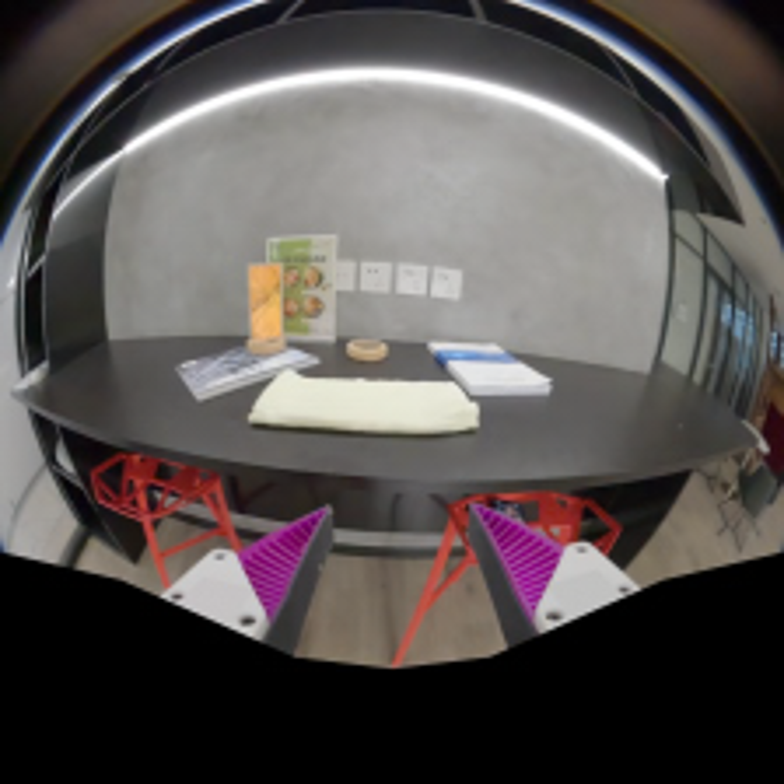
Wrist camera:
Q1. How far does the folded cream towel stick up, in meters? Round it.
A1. 0.02 m

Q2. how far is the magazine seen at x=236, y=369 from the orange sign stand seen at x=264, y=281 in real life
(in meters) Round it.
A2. 0.23 m

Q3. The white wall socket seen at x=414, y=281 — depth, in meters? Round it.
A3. 0.85 m

